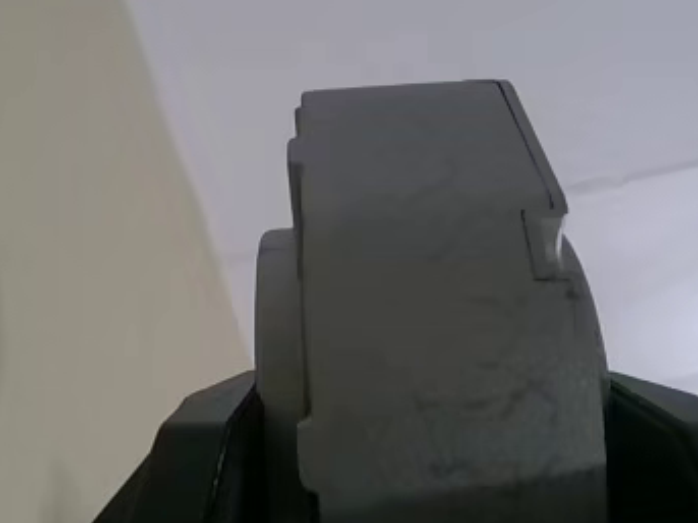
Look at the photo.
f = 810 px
1. depth from camera for the surface at (546, 346)
Measure in millimeters. Just the number.
80
2. Along the viewing direction, how far away is the surface at (312, 430) in millimeters? Just the number.
79
3. Depth estimate for the surface at (279, 507), please. Measure in millimeters. Just the number.
88
